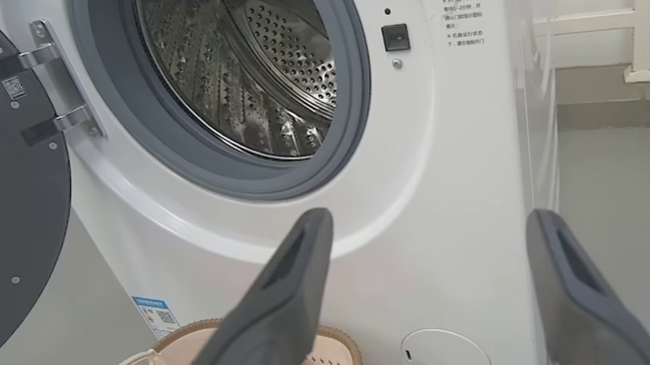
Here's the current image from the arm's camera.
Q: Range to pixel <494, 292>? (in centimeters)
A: 46.8 centimeters
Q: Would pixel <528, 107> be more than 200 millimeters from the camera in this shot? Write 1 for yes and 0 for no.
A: 1
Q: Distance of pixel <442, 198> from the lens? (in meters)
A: 0.433 meters
